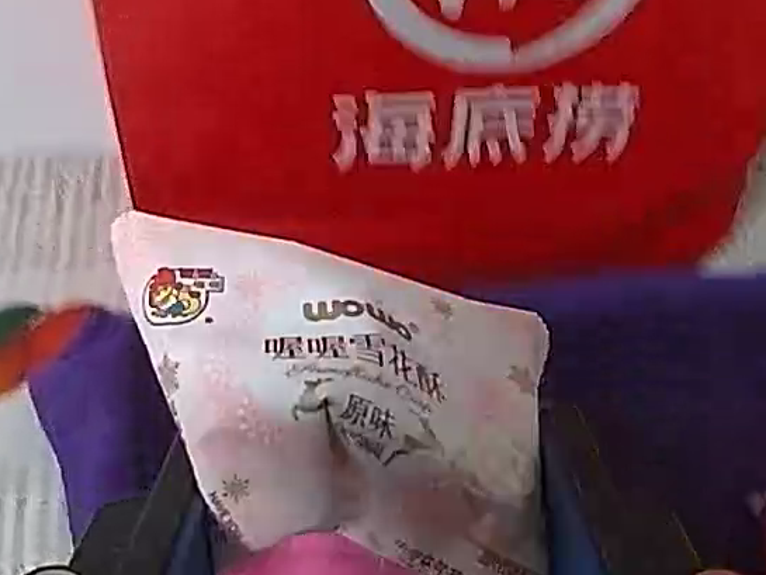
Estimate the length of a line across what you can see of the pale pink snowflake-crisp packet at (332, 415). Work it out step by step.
Physical size: about 3.6 cm
Edges: (303, 531), (370, 267)
Size in pixels = sqrt((370 - 303)^2 + (531 - 267)^2) = 272 px
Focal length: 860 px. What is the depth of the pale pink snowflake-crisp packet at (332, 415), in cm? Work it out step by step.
Distance from the camera = focal length * physical size / size in pixels = 860 * 3.6 / 272 = 11.4 cm
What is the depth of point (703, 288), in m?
0.293
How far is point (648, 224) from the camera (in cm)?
30.7
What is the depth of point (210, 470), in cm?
9.8
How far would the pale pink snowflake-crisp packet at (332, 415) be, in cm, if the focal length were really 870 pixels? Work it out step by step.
Distance from the camera = focal length * physical size / size in pixels = 870 * 3.6 / 272 = 11.5 cm
